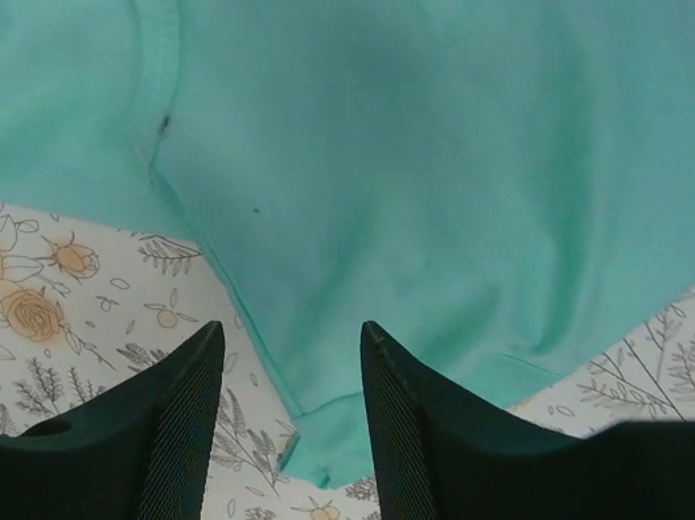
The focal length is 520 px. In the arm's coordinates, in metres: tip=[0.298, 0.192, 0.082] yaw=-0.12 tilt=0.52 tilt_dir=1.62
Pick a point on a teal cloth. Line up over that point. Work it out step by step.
Teal cloth: at (448, 143)
Spot straight below the gripper: (307, 261)
Offset right in the picture ~ 0.049 m
Offset up in the picture ~ 0.047 m
Picture right, in the arm's axes = (cos(yaw), sin(yaw)) = (cos(-0.12), sin(-0.12)) = (0.993, -0.120)
Picture up, in the arm's axes = (-sin(yaw), cos(yaw)) = (0.120, 0.993)
Move = offset right * picture right + offset up * picture up = 0.049 * (0.993, -0.120) + 0.047 * (0.120, 0.993) = (0.054, 0.041) m
Goal = tip + move = (0.298, 0.192) + (0.054, 0.041) = (0.352, 0.233) m
Length of the move = sqrt(0.054**2 + 0.041**2) = 0.068 m
Already lined up (within 0.02 m)? 0.068 >= 0.02, so no
